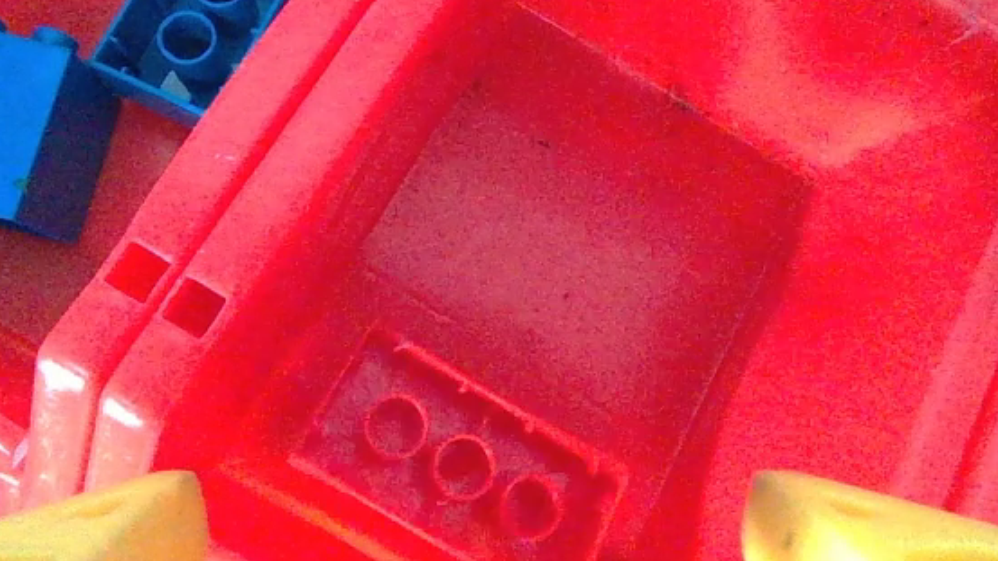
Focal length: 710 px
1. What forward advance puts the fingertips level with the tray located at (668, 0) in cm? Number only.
10.4
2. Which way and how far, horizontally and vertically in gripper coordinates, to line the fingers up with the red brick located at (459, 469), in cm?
left by 0.3, down by 5.3
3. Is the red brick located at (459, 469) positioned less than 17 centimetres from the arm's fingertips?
yes
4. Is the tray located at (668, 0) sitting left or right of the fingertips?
right
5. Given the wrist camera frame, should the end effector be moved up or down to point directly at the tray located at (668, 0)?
up
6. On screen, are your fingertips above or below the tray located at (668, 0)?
below
